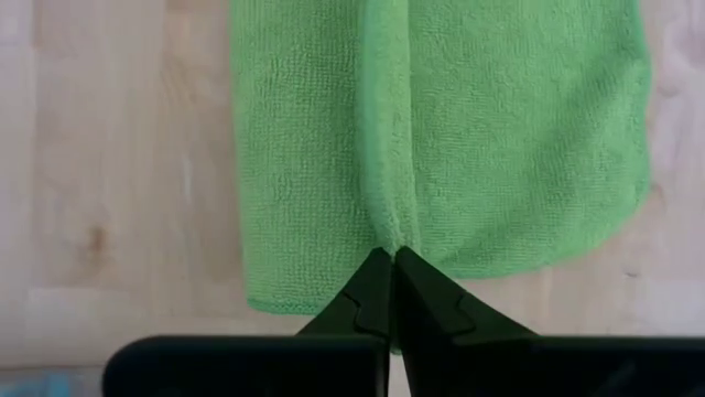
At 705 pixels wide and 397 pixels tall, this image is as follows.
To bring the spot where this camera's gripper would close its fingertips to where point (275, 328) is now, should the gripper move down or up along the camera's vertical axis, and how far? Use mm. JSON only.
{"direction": "down", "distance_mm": 39}

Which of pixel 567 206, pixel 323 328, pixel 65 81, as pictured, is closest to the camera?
pixel 323 328

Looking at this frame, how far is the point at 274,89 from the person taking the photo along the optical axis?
0.15m

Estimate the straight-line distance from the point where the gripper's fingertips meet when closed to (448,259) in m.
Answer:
0.06

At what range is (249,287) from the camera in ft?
0.50

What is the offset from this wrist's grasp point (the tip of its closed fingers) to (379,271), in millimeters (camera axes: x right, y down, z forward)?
(-4, -1, -24)

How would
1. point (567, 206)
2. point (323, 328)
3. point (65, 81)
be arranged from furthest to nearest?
point (567, 206) > point (65, 81) > point (323, 328)

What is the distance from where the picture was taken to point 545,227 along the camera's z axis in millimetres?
167

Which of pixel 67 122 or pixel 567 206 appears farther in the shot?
pixel 567 206

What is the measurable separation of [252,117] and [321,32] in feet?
0.15

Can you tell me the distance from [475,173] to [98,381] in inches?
7.44

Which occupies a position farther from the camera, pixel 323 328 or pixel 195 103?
pixel 195 103

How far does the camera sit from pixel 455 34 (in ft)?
0.52

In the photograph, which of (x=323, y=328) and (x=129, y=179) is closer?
(x=323, y=328)

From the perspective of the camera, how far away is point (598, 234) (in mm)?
173

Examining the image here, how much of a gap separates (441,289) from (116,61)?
0.16 meters

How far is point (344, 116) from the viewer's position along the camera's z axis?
5.86 inches

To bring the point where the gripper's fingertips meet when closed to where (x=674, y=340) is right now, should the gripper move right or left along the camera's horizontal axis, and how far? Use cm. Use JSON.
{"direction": "right", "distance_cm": 2.1}

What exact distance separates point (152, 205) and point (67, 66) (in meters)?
0.07

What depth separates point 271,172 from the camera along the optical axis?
0.15 metres

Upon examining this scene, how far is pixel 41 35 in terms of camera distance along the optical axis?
143 mm

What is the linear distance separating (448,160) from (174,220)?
123 millimetres

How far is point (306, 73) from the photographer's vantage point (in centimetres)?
14.8

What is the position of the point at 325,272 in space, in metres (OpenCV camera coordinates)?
(-0.012, 0.030, 0.147)

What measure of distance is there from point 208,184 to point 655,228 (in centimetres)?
22.2

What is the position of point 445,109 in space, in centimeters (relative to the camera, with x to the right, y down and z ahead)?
(4.1, -4.1, 16.0)

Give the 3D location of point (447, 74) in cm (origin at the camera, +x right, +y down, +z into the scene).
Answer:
(4.2, -5.6, 16.0)
